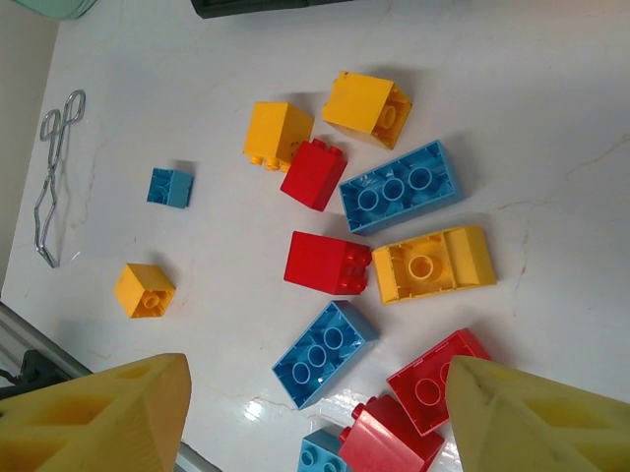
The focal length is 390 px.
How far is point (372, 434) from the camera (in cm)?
19.6
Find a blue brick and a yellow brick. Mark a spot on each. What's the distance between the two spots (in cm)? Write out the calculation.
Blue brick: at (416, 184), depth: about 21.4 cm
Yellow brick: at (368, 108), depth: about 22.1 cm
Difference in the image plane: about 5.1 cm
Depth difference = 22.1 - 21.4 = 0.7 cm
Distance = sqrt(difference in the image plane^2 + depth difference^2) = sqrt(5.1^2 + 0.7^2) = 5.1 cm
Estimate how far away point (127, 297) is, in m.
0.333
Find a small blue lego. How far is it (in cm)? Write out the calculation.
Location: (169, 187)
Opposite edges: (167, 204), (173, 170)
Span in the image = sqrt((173 - 167)^2 + (204 - 170)^2) = 35 px
Real span: about 3.0 cm
Depth = focal length * real span / span in the image = 390 * 3.0 / 35 = 33.4 cm
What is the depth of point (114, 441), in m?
0.062
